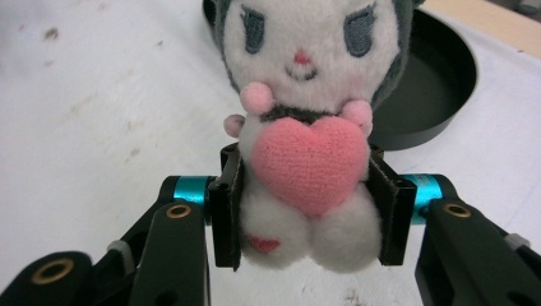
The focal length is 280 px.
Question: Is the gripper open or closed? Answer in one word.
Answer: Closed

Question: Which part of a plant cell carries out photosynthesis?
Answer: The chloroplast

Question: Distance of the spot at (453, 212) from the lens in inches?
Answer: 2.7

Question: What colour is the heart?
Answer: Pink

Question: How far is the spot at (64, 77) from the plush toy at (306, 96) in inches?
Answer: 13.7

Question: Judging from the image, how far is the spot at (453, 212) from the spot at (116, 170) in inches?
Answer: 10.3

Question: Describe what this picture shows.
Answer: A robot gripper is holding a small white and grey plush character with a heart on its front, with a dark round pan behind it on a white surface.

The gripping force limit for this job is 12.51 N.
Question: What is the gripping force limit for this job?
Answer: The gripping force limit is 12.51 N.

